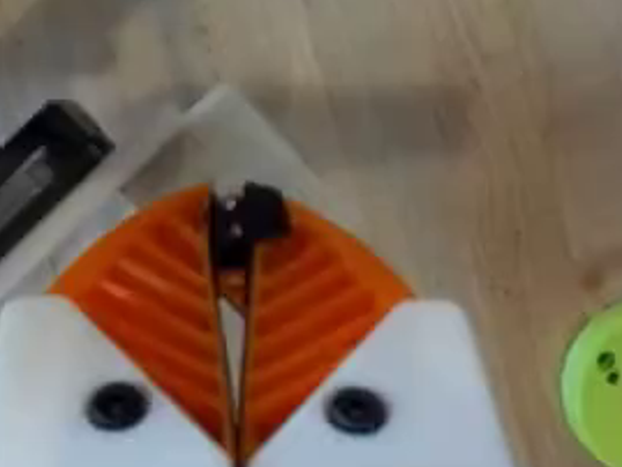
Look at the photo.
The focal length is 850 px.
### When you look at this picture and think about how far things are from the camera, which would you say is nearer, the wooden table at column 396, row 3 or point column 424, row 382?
Point column 424, row 382 is closer to the camera.

